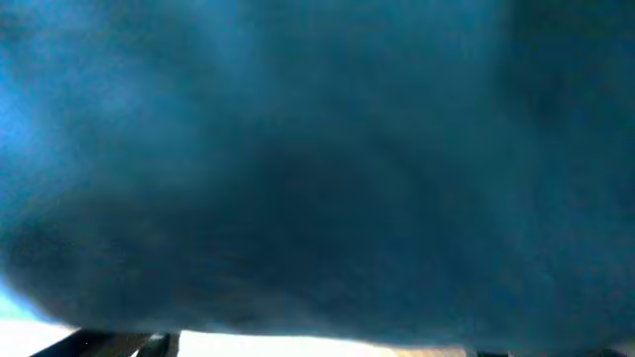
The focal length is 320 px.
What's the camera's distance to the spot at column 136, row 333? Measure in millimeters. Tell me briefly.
About 71 millimetres from the camera.
